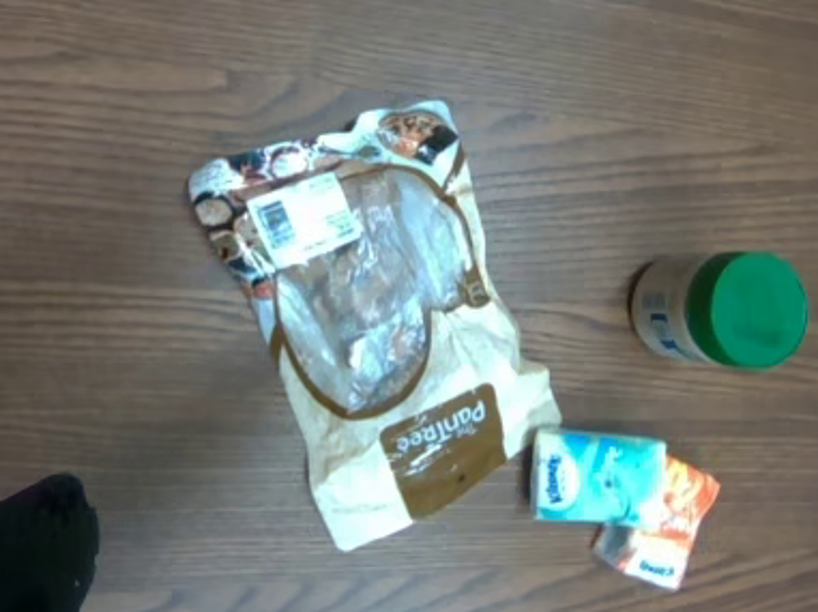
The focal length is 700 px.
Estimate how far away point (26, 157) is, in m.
0.361
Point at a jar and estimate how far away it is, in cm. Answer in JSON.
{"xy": [720, 303], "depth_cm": 37.7}
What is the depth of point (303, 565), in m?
0.393
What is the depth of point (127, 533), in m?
0.368
